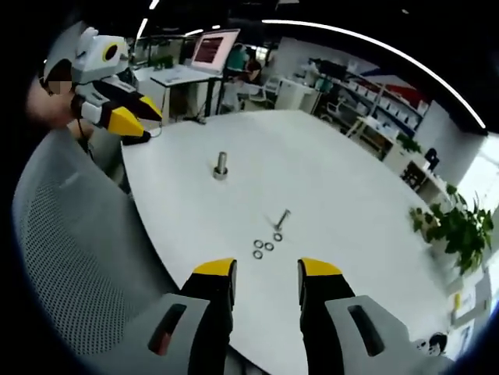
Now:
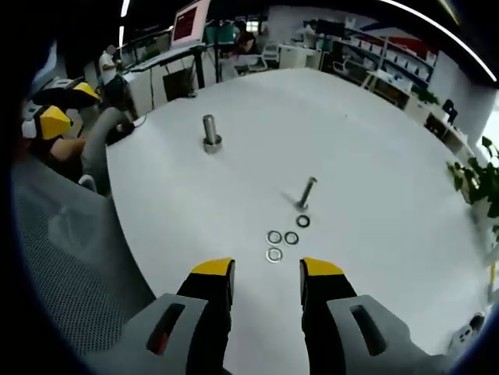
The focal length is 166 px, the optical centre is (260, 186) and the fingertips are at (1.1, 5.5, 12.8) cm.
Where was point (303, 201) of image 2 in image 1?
[279, 225]
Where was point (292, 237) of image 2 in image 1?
[270, 246]
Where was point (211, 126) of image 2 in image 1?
[223, 160]
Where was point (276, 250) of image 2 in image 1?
[259, 252]
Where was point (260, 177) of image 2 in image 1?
[252, 203]
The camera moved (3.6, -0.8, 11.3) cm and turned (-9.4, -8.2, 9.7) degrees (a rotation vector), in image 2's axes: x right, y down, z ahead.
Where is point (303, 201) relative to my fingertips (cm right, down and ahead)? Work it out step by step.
In image 1: (279, 225)
Lens distortion: small
Corrected for the turn = (279, 225) rotated by (9.4, 8.2, -9.7) degrees = (307, 192)
Disparity in y = 192 - 201 = -9 px, too small to triangulate
Depth by eye ≈ 20.6 cm
Right of the camera ≈ 5.5 cm
Down from the camera ≈ 2.0 cm
From the fingertips = (right, down, depth) - fingertips = (5.5, 2.0, 20.6) - (1.1, 5.5, 12.8) = (4.4, -3.5, 7.8) cm
Would closing now pinch that exact spot? no
